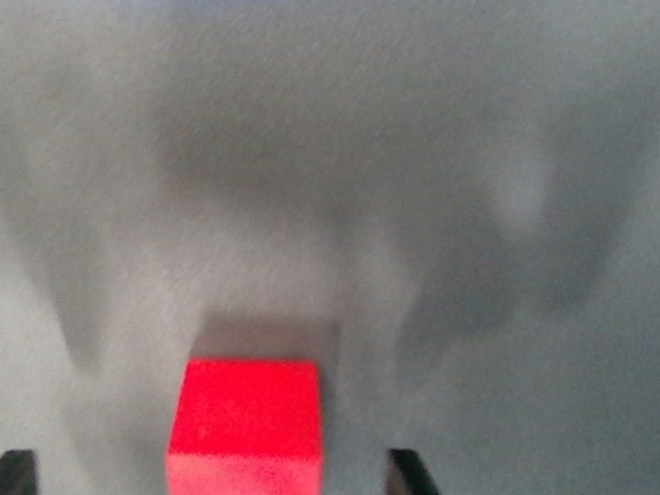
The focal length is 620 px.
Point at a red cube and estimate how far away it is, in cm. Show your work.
Pixel: (244, 457)
Edges: (166, 456), (320, 461)
Apparent size = sqrt((320 - 166)^2 + (461 - 456)^2) = 154 px
Actual size ≈ 3.5 cm
Distance from the camera = focal length * actual size / apparent size = 620 * 3.5 / 154 = 14.1 cm
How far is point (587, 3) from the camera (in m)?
0.123
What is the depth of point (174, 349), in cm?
16.7
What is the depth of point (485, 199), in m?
0.143
